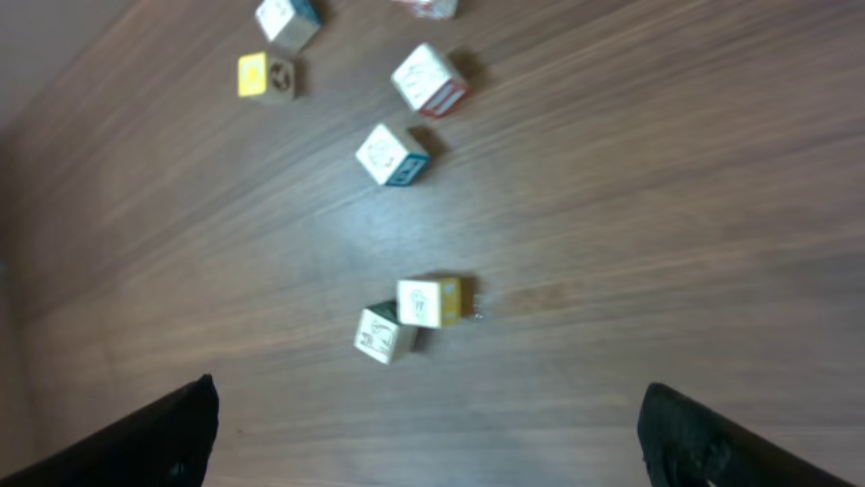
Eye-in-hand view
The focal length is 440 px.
If a spotlight crossed the photo starting at the left edge, would it light the yellow-sided cube located at x=265, y=72 before or after lighting the centre?
Options: after | before
Answer: before
If the yellow-sided cube located at x=265, y=72 gets towed away from the middle of the image, which side goes last, right or left?
Options: right | left
Answer: right
